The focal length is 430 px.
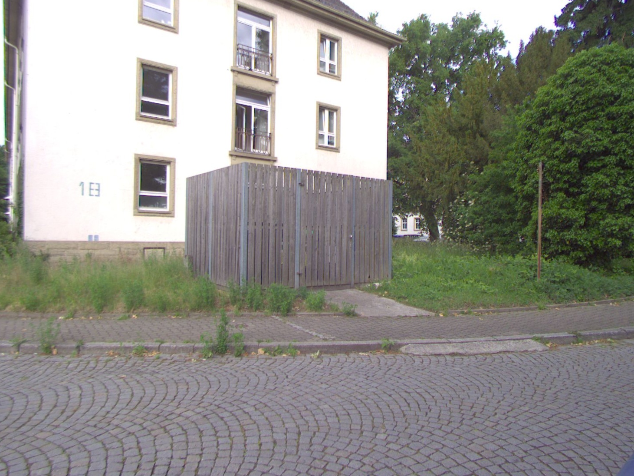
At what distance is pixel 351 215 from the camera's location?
9.86 metres

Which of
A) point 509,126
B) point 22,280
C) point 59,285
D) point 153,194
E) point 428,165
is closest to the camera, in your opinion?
point 59,285

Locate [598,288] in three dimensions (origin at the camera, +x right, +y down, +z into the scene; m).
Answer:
(6.49, 1.12, 10.07)

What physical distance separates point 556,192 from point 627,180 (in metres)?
1.75

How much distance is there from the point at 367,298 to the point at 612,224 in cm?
803

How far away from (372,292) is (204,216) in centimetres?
418

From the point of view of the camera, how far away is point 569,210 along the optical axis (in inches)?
490

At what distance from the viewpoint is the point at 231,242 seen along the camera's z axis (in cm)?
872

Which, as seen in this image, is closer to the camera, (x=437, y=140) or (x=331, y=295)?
(x=331, y=295)

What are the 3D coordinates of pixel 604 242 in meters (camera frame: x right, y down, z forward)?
(8.12, 0.11, 12.33)

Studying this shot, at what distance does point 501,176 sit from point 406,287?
10.4m

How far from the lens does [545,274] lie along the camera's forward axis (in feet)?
33.2

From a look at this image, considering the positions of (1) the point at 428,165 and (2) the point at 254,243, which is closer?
(2) the point at 254,243

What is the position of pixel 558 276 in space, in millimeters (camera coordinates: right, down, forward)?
(5341, 813, 9644)

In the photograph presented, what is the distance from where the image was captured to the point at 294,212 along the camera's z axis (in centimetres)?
896

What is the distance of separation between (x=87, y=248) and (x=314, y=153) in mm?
10745

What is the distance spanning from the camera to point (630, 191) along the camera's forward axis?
12.1m

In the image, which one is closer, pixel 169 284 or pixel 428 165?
pixel 169 284

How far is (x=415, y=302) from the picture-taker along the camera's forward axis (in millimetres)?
8489

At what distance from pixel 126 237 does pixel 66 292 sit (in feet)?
28.9

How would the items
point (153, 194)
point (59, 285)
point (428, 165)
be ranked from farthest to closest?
point (428, 165), point (153, 194), point (59, 285)

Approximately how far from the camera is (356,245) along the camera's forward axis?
10061 mm

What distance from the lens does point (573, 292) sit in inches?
368
